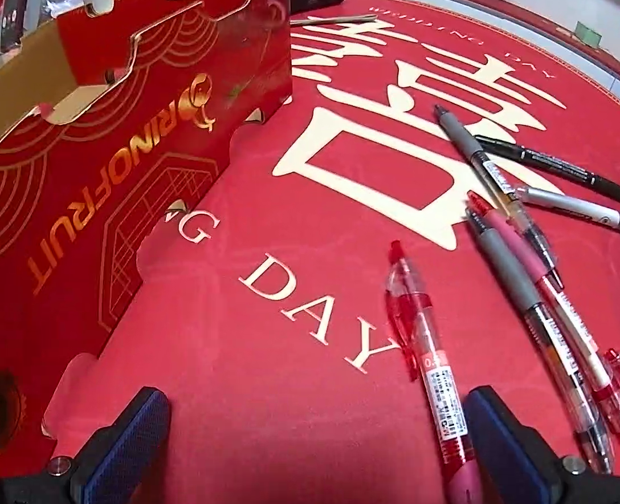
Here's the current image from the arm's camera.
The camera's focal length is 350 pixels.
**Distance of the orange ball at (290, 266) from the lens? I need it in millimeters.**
There isn't an orange ball in this view.

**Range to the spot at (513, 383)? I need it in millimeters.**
Looks like 110 millimeters.

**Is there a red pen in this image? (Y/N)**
Y

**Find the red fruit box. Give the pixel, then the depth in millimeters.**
(107, 198), 105 millimeters

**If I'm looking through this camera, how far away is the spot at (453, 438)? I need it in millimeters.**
Looks like 94 millimeters.

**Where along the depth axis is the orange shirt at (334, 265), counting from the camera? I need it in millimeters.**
This photo doesn't show any orange shirt.

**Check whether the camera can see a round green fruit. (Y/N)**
N

